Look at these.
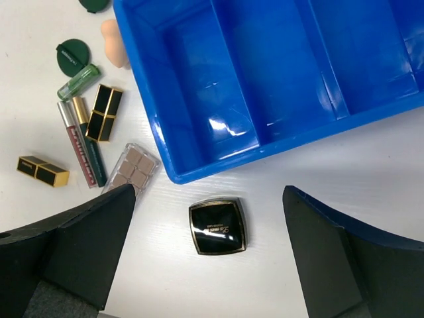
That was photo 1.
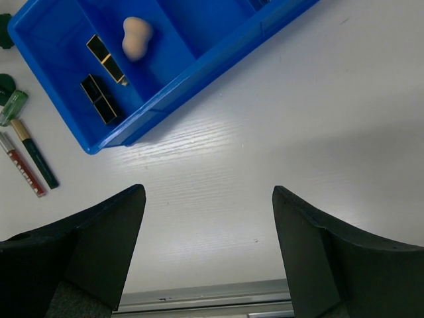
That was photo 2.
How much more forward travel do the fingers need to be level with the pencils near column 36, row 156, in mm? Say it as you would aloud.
One hundred ninety millimetres.
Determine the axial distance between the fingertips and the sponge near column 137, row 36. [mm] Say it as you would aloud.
Two hundred fifty-three millimetres.
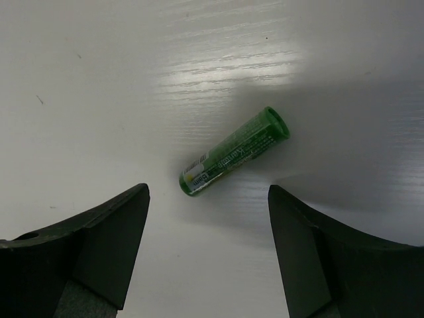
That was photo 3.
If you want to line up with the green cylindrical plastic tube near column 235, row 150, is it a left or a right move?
Right.
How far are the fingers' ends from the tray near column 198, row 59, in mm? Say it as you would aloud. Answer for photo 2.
One hundred seventy-four millimetres.
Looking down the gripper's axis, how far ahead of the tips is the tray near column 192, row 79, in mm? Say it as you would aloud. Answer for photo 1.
One hundred ninety-eight millimetres.
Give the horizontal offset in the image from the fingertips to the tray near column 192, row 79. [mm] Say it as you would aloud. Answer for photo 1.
Twenty-eight millimetres to the left.
